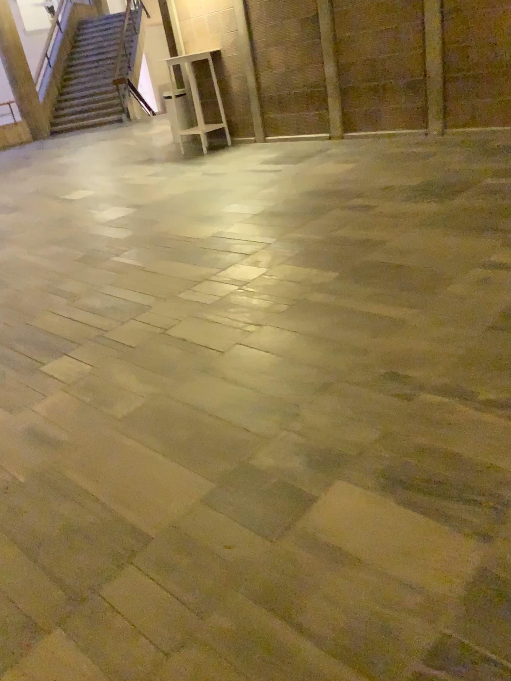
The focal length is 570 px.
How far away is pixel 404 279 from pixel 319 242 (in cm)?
86

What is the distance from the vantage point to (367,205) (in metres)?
4.13

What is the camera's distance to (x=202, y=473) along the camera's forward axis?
182cm

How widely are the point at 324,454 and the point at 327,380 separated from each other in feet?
1.42

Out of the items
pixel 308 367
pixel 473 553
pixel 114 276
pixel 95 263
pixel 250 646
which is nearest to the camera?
pixel 250 646

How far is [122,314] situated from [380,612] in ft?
7.31

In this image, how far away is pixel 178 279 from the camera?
344 cm

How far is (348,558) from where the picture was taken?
4.70 feet

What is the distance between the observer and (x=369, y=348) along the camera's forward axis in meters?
2.33

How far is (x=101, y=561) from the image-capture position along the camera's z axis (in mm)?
1562

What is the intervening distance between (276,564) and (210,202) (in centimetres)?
394

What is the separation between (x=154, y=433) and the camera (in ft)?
6.75

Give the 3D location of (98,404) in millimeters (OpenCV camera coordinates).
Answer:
(-635, 291, 2305)

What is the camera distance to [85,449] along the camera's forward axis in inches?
80.4

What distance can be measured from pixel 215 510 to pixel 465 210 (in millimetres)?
2805

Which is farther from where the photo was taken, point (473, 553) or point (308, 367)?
point (308, 367)

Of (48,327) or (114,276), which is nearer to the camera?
(48,327)

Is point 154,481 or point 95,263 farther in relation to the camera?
point 95,263

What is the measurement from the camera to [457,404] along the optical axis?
6.24 feet

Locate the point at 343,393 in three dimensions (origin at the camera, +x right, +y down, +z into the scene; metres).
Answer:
(0.33, 0.22, 2.08)

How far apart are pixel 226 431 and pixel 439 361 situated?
849 mm

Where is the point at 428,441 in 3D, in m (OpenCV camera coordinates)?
(0.55, 0.34, 1.77)

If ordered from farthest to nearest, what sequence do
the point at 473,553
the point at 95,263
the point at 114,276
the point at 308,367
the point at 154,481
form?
the point at 95,263 → the point at 114,276 → the point at 308,367 → the point at 154,481 → the point at 473,553
